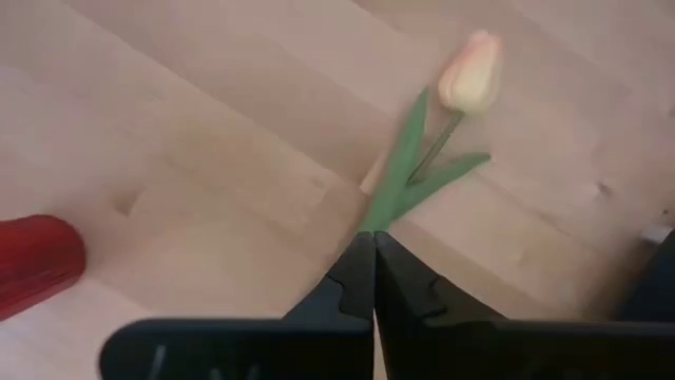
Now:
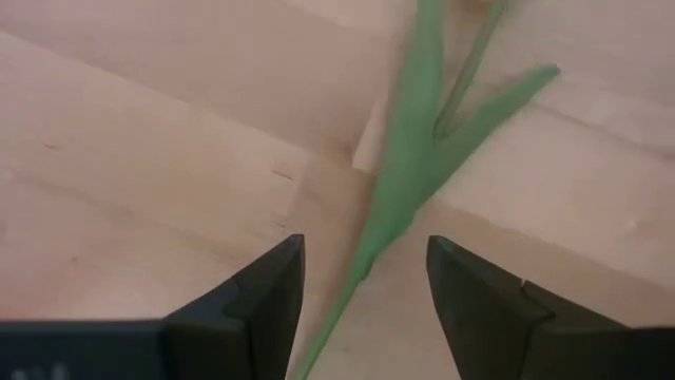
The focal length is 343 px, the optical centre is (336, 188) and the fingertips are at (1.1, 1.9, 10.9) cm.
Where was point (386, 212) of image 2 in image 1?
[374, 219]
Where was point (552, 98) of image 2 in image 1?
[484, 171]
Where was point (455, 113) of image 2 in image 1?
[426, 168]
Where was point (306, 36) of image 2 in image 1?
[344, 105]
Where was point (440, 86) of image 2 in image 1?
[419, 152]
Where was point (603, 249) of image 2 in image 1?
[499, 269]
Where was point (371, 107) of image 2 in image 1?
[377, 154]
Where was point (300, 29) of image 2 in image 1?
[341, 100]
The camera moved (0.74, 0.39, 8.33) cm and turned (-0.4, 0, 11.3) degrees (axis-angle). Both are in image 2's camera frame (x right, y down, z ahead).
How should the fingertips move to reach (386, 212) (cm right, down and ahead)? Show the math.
Same point in image 1: (374, 219)
Lens distortion: small
Corrected for the turn = (374, 219) rotated by (0.4, 0, -11.3) degrees = (379, 209)
Shift in x = 379 - 386 = -7 px, too small to triangulate
Depth ≈ 12.9 cm
Right of the camera = (x - centre x) · depth / focal length = (386 - 336) · 12.9 / 343 = 1.9 cm
Down from the camera = (y - centre y) · depth / focal length = (212 - 188) · 12.9 / 343 = 0.9 cm
From the fingertips = (right, down, depth) - fingertips = (1.9, 0.9, 12.9) - (1.1, 1.9, 10.9) = (0.8, -1.0, 2.0) cm
Between the fingers? no
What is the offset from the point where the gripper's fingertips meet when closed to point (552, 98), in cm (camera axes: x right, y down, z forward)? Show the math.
Same point in image 1: (484, 171)
Lens distortion: small
Corrected for the turn = (484, 171) rotated by (0.4, 0, -11.3) degrees = (478, 140)
Shift in x = 478 - 552 = -74 px
Pixels from centre = 478 - 336 = 142 px
Depth = (focal length · move right - pixels from centre · move ahead) / shift = (343 · 0.74 - 142 · 8.33) / (-74) = (253.82 - 1182.86) / (-74) = -929.04 / (-74) = 12.6 cm
Right of the camera = (x - centre x) · depth / focal length = (552 - 336) · 12.6 / 343 = 7.9 cm
Down from the camera = (y - centre y) · depth / focal length = (98 - 188) · 12.6 / 343 = -3.3 cm
From the fingertips = (right, down, depth) - fingertips = (7.9, -3.3, 12.6) - (1.1, 1.9, 10.9) = (6.8, -5.2, 1.7) cm
Between the fingers? no
